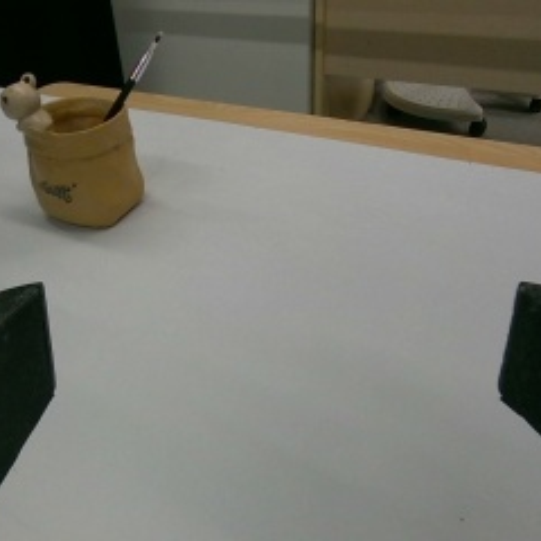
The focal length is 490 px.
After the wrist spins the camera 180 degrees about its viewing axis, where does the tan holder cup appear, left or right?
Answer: right
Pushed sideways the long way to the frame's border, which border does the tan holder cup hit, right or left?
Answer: right
